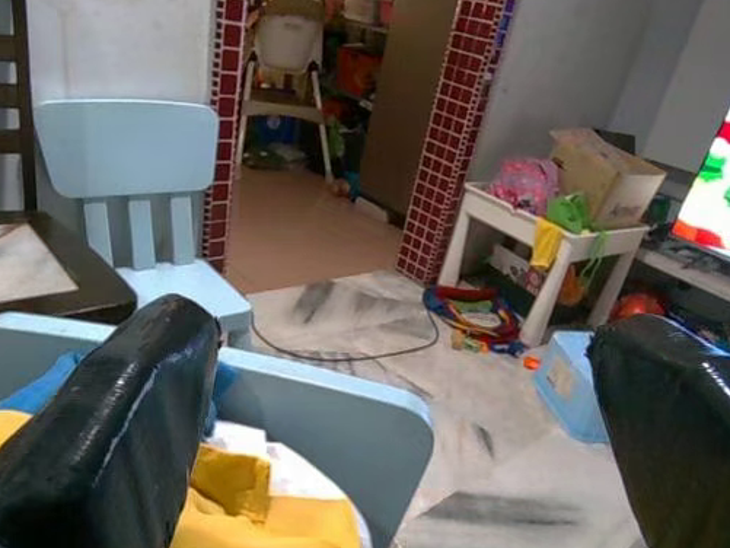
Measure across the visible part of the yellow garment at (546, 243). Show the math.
Physical size ≈ 14.3 cm
Opposite edges: (542, 269), (550, 221)
Size in the image = √((550 - 542)² + (269 - 221)²) = 49 px
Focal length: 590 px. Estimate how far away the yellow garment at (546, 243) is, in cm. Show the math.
Depth = focal length · physical size / size in the image = 590 · 14.3 / 49 = 172.2 cm
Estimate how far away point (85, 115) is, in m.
1.121
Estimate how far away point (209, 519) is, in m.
0.274
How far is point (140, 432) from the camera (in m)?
0.068
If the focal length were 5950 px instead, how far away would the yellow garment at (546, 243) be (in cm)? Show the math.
Depth = focal length · physical size / size in the image = 5950 · 14.3 / 49 = 1736.4 cm
